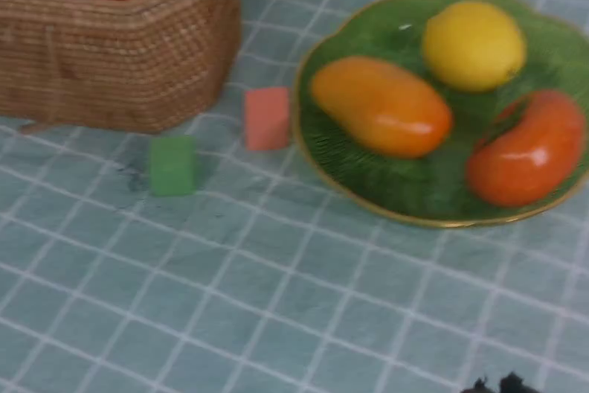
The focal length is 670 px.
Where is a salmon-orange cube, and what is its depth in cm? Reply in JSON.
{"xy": [267, 118], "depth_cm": 56.4}
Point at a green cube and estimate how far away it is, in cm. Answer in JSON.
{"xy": [172, 165], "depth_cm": 55.6}
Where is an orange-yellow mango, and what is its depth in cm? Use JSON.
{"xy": [380, 107], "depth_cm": 52.9}
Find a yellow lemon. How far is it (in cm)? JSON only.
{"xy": [473, 45], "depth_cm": 54.6}
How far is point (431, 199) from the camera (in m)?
0.542
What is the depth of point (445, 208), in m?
0.533
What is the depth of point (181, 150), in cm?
56.2
